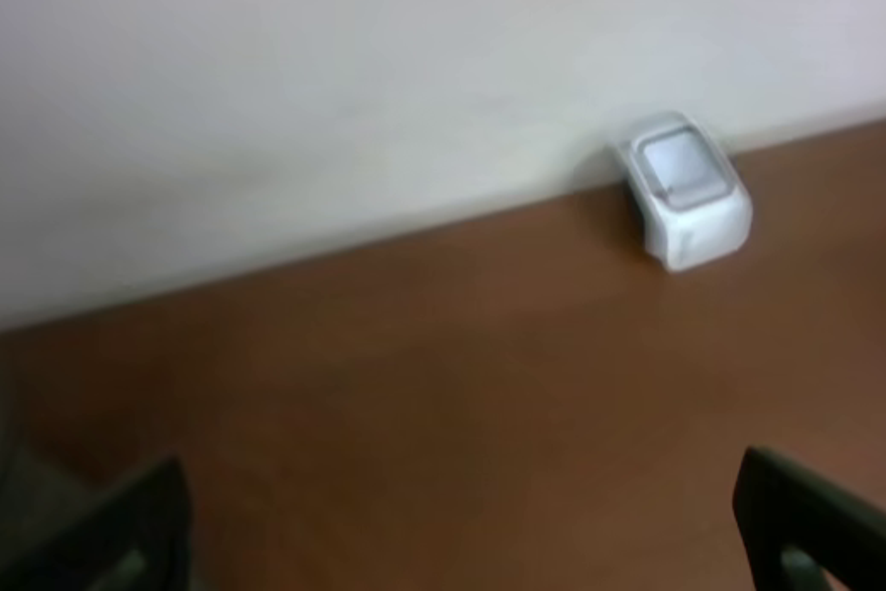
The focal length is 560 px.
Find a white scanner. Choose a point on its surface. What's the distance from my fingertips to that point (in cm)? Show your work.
Where the fingertips would meet: pixel (460, 480), depth: about 9.5 cm
White scanner: pixel (690, 192), depth: about 52.8 cm
Forward = object depth - fingertip depth = 52.8 - 9.5 = 43.3 cm
Right of the fingertips: about 21.5 cm
Down from the fingertips: about -12.2 cm
Total distance = sqrt(forward^2 + right^2 + down^2) = sqrt(43.3^2 + 21.5^2 + (-12.2)^2) = 49.9 cm
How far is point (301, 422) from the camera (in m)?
0.518
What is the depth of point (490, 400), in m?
0.504
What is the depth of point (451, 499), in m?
0.457
